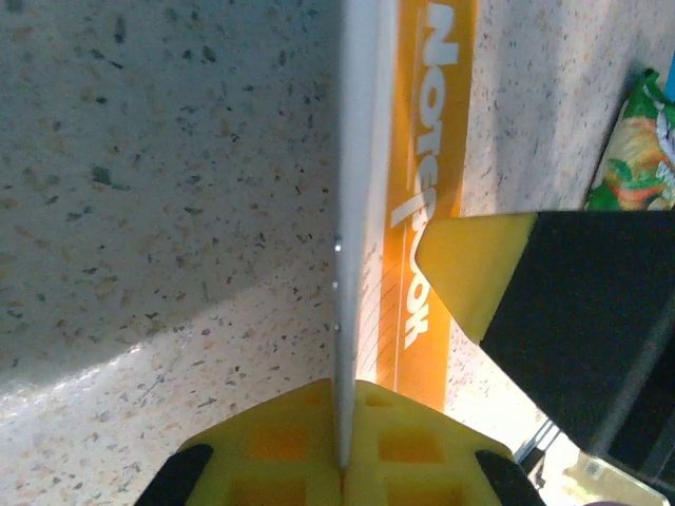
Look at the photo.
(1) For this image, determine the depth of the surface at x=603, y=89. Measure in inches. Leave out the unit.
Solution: 9.3
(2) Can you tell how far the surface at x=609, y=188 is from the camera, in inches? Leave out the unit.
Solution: 10.0
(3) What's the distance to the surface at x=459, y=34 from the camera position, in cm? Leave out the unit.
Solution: 13.4
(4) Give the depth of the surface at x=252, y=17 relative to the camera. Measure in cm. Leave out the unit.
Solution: 9.3
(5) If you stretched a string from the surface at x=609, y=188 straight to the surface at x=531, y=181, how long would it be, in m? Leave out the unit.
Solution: 0.087
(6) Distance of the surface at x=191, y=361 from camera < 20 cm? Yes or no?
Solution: Yes.
